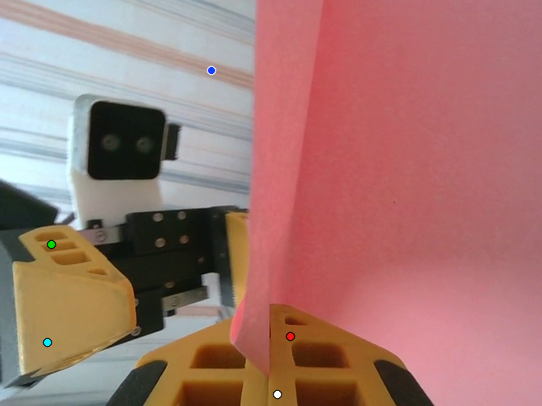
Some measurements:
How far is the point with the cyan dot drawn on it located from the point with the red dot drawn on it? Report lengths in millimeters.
My estimate is 77 mm.

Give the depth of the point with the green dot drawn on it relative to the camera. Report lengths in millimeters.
That's 121 mm.

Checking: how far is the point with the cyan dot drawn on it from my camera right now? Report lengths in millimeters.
About 99 mm from the camera.

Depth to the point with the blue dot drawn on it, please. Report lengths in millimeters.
Estimated at 634 mm.

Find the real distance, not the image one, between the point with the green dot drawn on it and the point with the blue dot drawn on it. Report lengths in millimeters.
Straight line: 578 mm.

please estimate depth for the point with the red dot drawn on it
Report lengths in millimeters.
Approximately 73 mm.

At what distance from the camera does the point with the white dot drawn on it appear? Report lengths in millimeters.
Looks like 54 mm.

